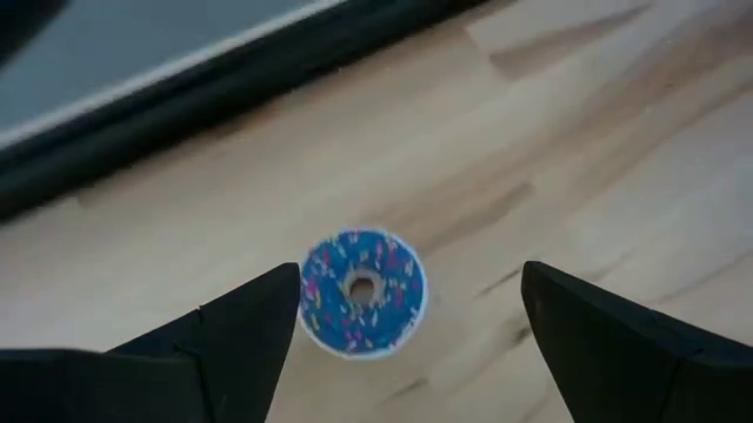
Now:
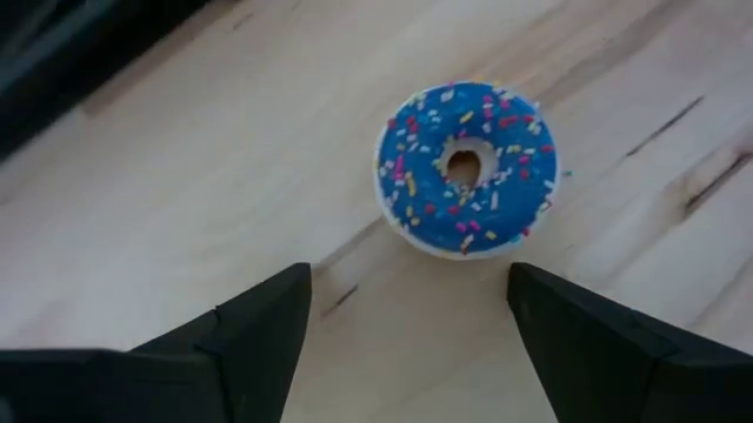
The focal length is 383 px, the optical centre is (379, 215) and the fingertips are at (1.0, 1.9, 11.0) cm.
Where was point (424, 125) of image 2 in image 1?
[334, 258]
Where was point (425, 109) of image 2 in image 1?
[336, 247]
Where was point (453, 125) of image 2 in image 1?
[354, 260]
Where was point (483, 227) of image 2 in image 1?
[363, 337]
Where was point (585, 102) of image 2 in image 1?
[454, 252]
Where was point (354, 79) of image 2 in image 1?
[294, 213]
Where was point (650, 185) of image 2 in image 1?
[495, 317]
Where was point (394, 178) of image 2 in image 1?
[307, 293]
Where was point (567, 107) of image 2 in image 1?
[439, 255]
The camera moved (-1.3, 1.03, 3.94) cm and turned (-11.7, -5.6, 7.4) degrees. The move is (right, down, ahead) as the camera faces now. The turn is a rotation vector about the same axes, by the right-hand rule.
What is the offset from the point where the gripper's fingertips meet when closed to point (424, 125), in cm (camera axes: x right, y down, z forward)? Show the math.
In image 1: (334, 258)
Lens distortion: small
With the camera's turn undone = (334, 258) rotated by (11.7, 5.6, -7.4) degrees = (373, 183)
Shift in y = 183 - 125 = 58 px
Pixels from centre = 183 - 215 = -32 px
Depth = (focal length * move down - pixels from centre * move ahead) / shift = (383 * 1.03 - (-32) * 3.94) / 58 = (394.49 - (-126.08)) / 58 = 520.57 / 58 = 9.0 cm
Right of the camera = (x - centre x) * depth / focal length = (424 - 379) * 9.0 / 383 = 1.1 cm
Down from the camera = (y - centre y) * depth / focal length = (125 - 215) * 9.0 / 383 = -2.1 cm
From the fingertips = (right, down, depth) - fingertips = (1.1, -2.1, 9.0) - (1.0, 1.9, 11.0) = (0.1, -4.0, -2.0) cm
Between the fingers? no
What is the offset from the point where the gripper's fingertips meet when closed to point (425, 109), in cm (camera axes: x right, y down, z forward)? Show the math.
In image 1: (336, 247)
Lens distortion: small
With the camera's turn undone = (336, 247) rotated by (11.7, 5.6, -7.4) degrees = (373, 172)
Shift in y = 172 - 109 = 63 px
Pixels from centre = 172 - 215 = -43 px
Depth = (focal length * move down - pixels from centre * move ahead) / shift = (383 * 1.03 - (-43) * 3.94) / 63 = (394.49 - (-169.42)) / 63 = 563.91 / 63 = 9.0 cm
Right of the camera = (x - centre x) * depth / focal length = (425 - 379) * 9.0 / 383 = 1.1 cm
Down from the camera = (y - centre y) * depth / focal length = (109 - 215) * 9.0 / 383 = -2.5 cm
From the fingertips = (right, down, depth) - fingertips = (1.1, -2.5, 9.0) - (1.0, 1.9, 11.0) = (0.1, -4.4, -2.0) cm
Between the fingers? no
